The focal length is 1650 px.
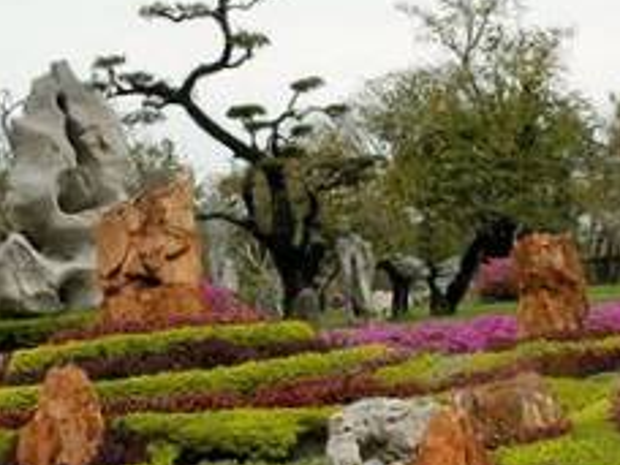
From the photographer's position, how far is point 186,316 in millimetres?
19713

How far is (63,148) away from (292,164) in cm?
915

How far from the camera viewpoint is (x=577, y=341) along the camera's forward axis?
1912cm

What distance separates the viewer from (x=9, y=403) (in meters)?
17.1

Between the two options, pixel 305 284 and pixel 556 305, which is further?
pixel 305 284

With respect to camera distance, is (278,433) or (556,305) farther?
(556,305)

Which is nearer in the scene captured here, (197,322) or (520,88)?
(197,322)

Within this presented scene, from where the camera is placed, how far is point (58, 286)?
95.1 feet

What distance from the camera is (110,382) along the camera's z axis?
17.3 metres

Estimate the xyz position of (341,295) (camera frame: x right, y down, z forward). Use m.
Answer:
(0.85, 1.69, 44.40)

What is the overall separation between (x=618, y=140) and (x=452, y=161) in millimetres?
7098

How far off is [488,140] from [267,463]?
91.1ft

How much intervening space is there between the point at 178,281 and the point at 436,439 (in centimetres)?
1242

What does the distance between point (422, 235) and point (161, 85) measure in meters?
12.2

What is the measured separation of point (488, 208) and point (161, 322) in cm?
2265

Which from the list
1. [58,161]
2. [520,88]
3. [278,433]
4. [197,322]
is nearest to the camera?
[278,433]

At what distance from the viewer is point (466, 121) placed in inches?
1656

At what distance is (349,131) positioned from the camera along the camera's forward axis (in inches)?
2164

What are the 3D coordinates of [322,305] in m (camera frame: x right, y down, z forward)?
(0.32, 1.89, 42.25)

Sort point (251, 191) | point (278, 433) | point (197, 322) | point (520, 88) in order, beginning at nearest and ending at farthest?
1. point (278, 433)
2. point (197, 322)
3. point (251, 191)
4. point (520, 88)

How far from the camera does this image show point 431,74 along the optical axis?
1994 inches

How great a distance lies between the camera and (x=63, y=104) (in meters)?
30.2

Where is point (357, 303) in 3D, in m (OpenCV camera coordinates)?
(1.29, 1.91, 44.27)
